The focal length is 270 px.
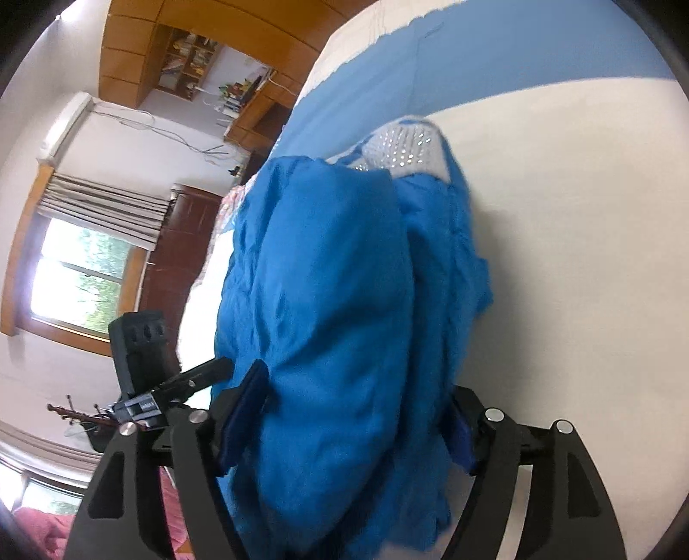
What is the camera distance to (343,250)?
76 mm

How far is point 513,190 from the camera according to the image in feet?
0.381

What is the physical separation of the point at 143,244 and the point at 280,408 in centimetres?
252.5

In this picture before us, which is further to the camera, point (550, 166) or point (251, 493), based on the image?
point (550, 166)

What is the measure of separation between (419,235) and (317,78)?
1.936 feet

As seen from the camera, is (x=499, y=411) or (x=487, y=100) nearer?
(x=499, y=411)

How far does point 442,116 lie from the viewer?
166 mm

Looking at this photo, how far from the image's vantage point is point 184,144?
2038 mm

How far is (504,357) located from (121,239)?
8.614 feet

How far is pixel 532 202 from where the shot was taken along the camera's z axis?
107 millimetres

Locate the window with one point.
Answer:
(82, 276)

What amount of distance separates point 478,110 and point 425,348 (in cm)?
17.8

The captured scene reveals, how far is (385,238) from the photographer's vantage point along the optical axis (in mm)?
79

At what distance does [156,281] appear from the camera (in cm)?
193.4

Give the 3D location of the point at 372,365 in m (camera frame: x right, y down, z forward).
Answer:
(0.008, 0.021, 0.076)

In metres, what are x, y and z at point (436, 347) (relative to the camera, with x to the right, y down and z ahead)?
(0.030, 0.018, 0.083)

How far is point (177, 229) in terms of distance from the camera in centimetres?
203.4

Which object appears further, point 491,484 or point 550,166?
point 550,166
